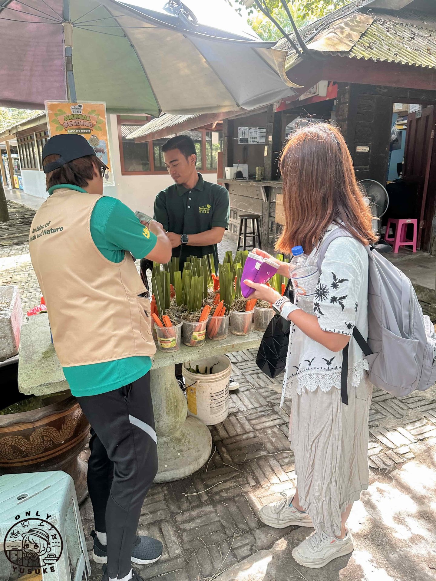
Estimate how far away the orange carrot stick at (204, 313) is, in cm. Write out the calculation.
Opposite edges: (207, 304), (201, 322)
Real span ≈ 10.5 cm
Span in pixels = √((207 − 201)² + (322 − 304)²) = 19 px
Focal length ≈ 380 px
Depth = focal length × real span / span in pixels = 380 × 10.5 / 19 = 210.0 cm
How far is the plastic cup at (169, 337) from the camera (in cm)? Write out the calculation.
Opposite edges: (173, 325), (173, 351)
Real span ≈ 14.8 cm
Span in pixels = 351 − 325 = 26 px
Depth = focal length × real span / span in pixels = 380 × 14.8 / 26 = 216.3 cm
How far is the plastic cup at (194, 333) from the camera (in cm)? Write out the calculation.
Opposite edges: (194, 322), (194, 346)
Real span ≈ 14.4 cm
Span in pixels = 346 − 322 = 24 px
Depth = focal length × real span / span in pixels = 380 × 14.4 / 24 = 228.0 cm
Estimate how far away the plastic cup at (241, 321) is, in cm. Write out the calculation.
Opposite edges: (241, 311), (241, 336)
Real span ≈ 15.2 cm
Span in pixels = 336 − 311 = 25 px
Depth = focal length × real span / span in pixels = 380 × 15.2 / 25 = 231.0 cm
